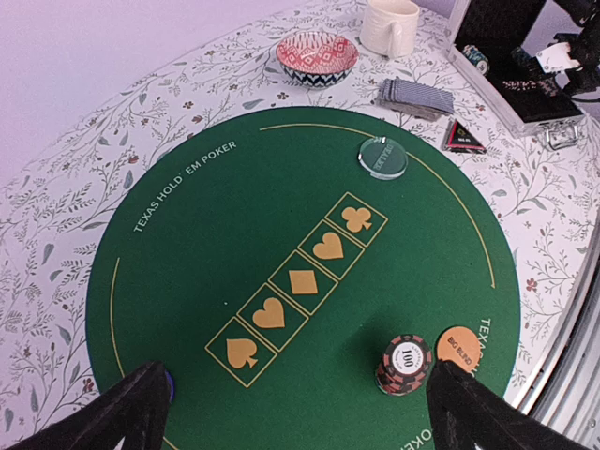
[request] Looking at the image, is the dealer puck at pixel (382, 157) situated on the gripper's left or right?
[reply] right
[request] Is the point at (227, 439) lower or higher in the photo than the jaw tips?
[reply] lower
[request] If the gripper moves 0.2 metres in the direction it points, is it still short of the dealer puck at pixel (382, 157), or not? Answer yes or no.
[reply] yes
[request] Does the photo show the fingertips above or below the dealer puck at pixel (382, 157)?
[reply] below
